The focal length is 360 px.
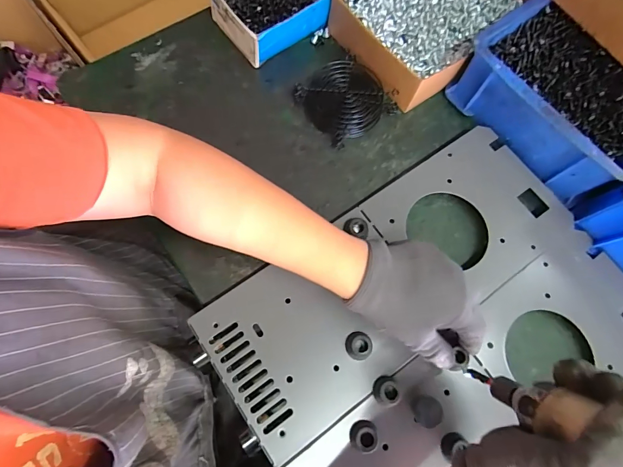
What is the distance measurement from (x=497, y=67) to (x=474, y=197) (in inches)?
5.25

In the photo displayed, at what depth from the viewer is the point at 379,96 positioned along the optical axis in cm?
43.3

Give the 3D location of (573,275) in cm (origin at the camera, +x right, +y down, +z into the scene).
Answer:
(26.8, 4.3, 38.4)

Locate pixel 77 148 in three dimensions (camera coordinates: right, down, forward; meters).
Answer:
(-0.147, -0.053, 0.221)

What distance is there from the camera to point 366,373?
337 mm

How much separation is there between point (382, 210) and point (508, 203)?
13.9 centimetres

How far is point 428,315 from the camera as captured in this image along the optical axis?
0.292 m

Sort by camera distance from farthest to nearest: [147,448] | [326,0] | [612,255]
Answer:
1. [326,0]
2. [612,255]
3. [147,448]

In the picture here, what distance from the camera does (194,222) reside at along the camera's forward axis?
0.980 ft

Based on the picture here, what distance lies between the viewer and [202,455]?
0.411 m

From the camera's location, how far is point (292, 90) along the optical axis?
436mm

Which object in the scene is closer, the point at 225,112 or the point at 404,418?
the point at 404,418

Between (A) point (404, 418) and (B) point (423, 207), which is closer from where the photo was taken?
(A) point (404, 418)

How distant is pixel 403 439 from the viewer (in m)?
0.325

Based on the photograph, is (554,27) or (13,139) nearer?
(13,139)

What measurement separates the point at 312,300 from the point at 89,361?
18.9 cm

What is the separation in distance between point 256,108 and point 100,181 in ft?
0.780

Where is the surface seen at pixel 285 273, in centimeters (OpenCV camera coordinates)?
(-2.6, 4.0, 35.8)

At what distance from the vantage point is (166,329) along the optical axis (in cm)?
39.7

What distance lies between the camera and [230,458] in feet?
1.529

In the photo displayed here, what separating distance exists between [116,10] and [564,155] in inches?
32.56

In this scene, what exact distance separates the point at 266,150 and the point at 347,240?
173 millimetres

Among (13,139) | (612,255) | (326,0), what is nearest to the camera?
(13,139)
